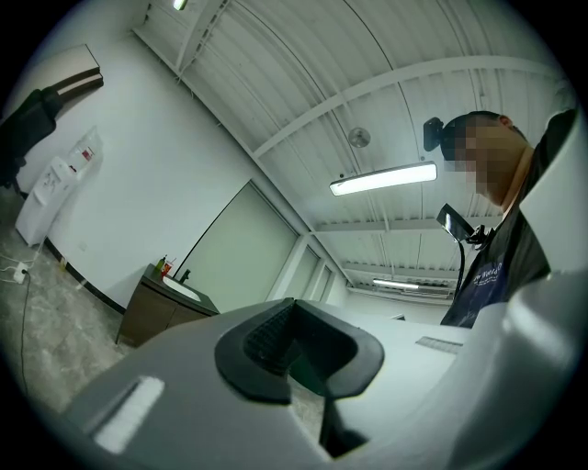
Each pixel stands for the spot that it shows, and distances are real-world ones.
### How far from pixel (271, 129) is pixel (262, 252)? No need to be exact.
186 cm

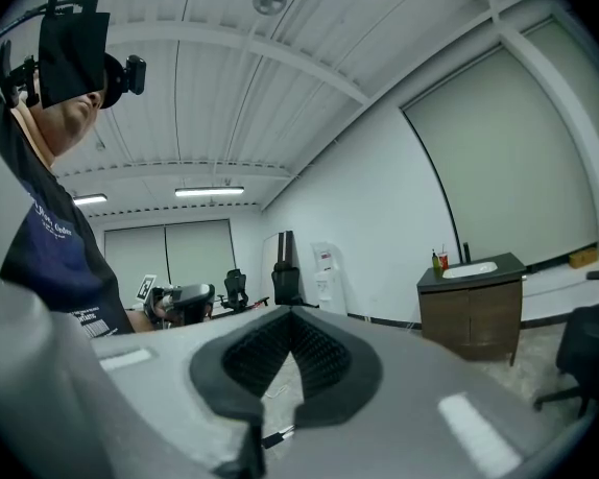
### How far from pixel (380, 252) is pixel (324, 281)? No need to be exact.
89 cm

